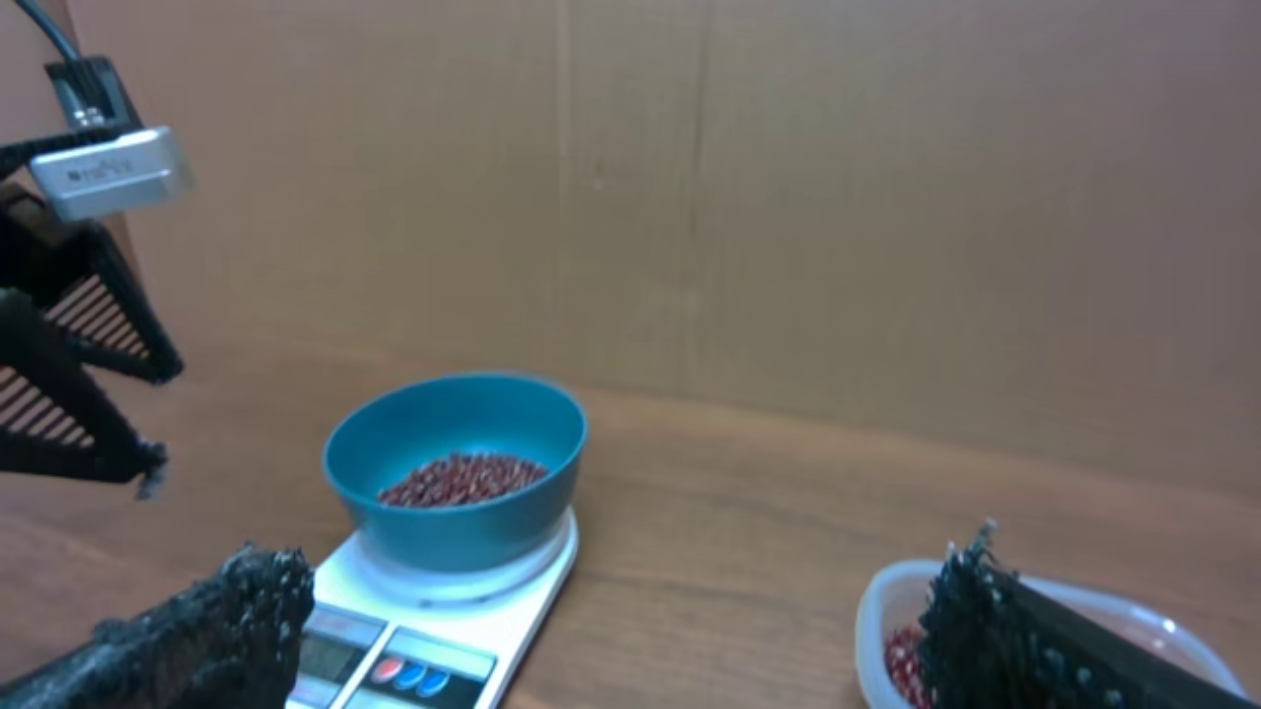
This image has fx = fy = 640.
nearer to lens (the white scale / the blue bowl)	The white scale.
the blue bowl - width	0.156 meters.
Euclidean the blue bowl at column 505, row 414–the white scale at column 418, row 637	0.176 meters.
